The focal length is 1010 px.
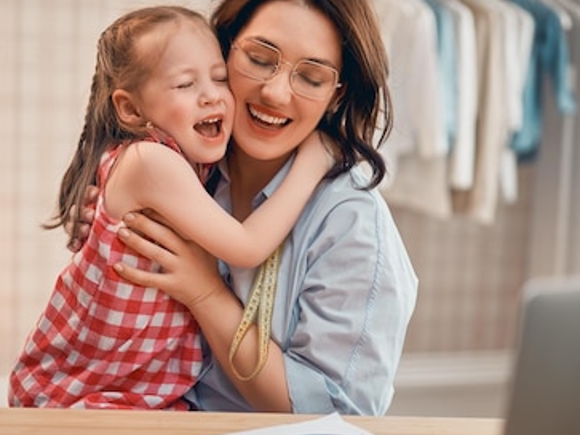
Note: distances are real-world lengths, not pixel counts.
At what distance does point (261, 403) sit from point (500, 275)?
2663 mm

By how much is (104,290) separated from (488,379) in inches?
105

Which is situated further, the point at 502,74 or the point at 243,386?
the point at 502,74

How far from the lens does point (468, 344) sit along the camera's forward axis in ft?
12.8

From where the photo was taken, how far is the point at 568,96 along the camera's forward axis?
3.32 meters

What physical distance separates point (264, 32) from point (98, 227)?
1.23 feet

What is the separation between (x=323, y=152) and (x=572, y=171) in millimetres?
2390

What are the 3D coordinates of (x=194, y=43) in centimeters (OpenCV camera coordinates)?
(-14, -26, 149)

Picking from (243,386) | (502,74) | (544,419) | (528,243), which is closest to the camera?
(544,419)

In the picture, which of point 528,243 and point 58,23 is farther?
point 528,243

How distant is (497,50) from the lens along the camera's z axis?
10.6 feet

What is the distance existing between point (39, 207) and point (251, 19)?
2.02 metres

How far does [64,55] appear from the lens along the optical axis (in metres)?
3.34

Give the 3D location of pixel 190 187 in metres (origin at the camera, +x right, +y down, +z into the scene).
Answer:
(-0.14, -0.04, 1.44)

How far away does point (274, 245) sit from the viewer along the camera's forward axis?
1.44m

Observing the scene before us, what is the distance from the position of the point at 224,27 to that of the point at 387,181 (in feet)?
4.70

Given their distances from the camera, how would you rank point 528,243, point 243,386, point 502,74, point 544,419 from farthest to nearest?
point 528,243
point 502,74
point 243,386
point 544,419

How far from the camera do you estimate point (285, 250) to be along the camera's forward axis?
4.92 ft

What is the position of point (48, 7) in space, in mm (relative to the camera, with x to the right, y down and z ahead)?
(-791, -689, 3304)

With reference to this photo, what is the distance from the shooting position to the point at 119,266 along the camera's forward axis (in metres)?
1.40

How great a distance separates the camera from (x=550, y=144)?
12.3ft

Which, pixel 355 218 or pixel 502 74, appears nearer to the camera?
pixel 355 218

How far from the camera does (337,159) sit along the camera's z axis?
154 centimetres
